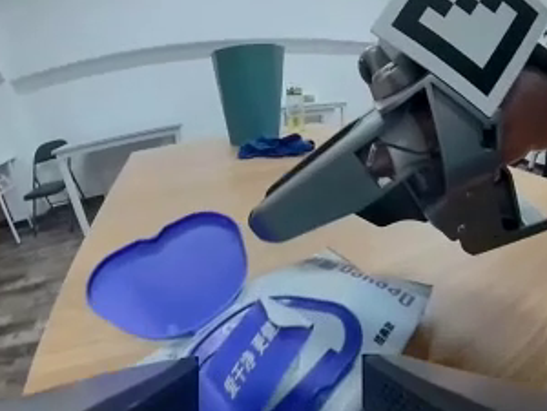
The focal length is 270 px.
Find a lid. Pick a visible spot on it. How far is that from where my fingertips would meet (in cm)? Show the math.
Where the fingertips would meet: at (299, 350), depth ≈ 11.0 cm
Lid: at (163, 285), depth ≈ 15.4 cm
Ahead = object depth - fingertip depth = 15.4 - 11.0 = 4.4 cm
Right of the fingertips ≈ -7.8 cm
Down from the fingertips ≈ -1.7 cm
Total distance = √(ahead² + right² + down²) = √(4.4² + (-7.8)² + (-1.7)²) = 9.1 cm
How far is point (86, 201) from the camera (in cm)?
266.9
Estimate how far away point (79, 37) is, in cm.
194.8
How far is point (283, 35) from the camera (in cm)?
268.2
